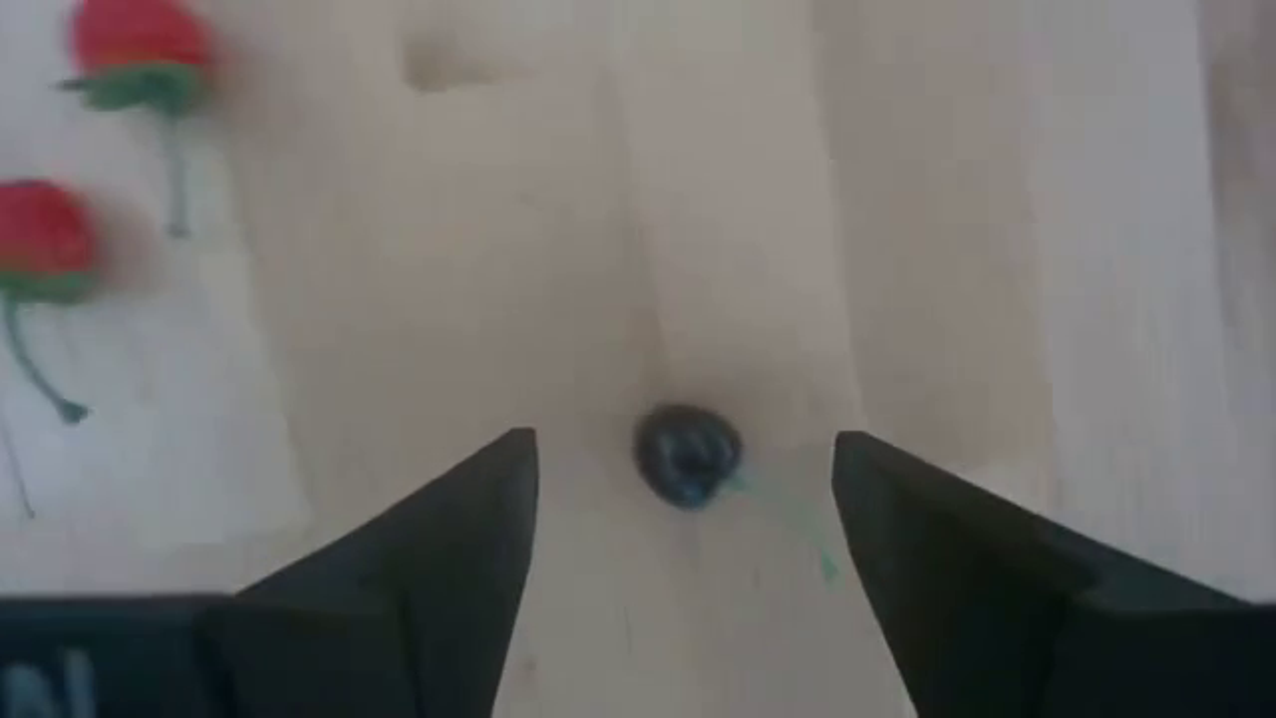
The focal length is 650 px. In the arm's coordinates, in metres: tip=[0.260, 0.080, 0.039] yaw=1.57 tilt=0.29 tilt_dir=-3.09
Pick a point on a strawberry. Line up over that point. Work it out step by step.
Strawberry: pixel (46, 236)
Going straight down, the gripper lands at: (686, 424)
Error right in the image ≈ -0.136 m
Error up in the image ≈ 0.041 m
Image right, in the arm's axes = (cos(yaw), sin(yaw)) = (cos(1.57), sin(1.57)) = (0.001, 1.000)
Image up, in the arm's axes = (-sin(yaw), cos(yaw)) = (-1.000, 0.001)
Move = error right × image right + error up × image up = -0.136 × (0.001, 1.000) + 0.041 × (-1.000, 0.001) = (-0.041, -0.136) m
Target = tip + move = (0.260, 0.080) + (-0.041, -0.136) = (0.219, -0.056) m
Length of the move = √((-0.041)² + (-0.136)²) = 0.142 m
Lined up before moving (within 0.02 m)? 0.142 ≥ 0.02, so no
